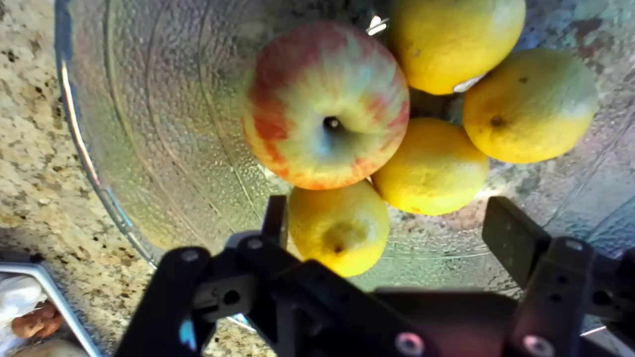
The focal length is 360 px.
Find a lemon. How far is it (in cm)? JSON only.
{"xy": [428, 181], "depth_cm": 20.1}
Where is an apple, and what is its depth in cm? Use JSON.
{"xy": [327, 103], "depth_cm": 15.4}
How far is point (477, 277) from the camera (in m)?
0.290
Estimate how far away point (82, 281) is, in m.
0.370
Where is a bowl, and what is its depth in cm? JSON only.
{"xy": [155, 55], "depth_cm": 15.9}
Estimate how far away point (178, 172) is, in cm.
19.4
